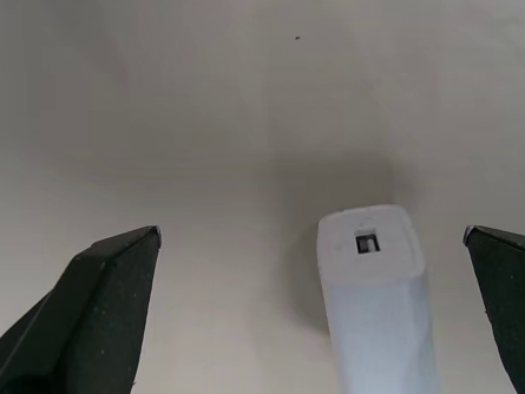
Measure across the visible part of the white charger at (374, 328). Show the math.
Actual size ≈ 2.2 cm
Edges: (331, 335), (431, 321)
Size in the image = √((431 - 331)² + (335 - 321)²) = 101 px
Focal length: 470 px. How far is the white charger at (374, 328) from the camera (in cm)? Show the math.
Distance from the camera = focal length × actual size / size in the image = 470 × 2.2 / 101 = 10.2 cm
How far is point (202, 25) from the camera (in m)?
0.106
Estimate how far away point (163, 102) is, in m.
0.114
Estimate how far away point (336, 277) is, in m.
0.100
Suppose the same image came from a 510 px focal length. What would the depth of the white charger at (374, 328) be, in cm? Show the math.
Distance from the camera = focal length × actual size / size in the image = 510 × 2.2 / 101 = 11.1 cm
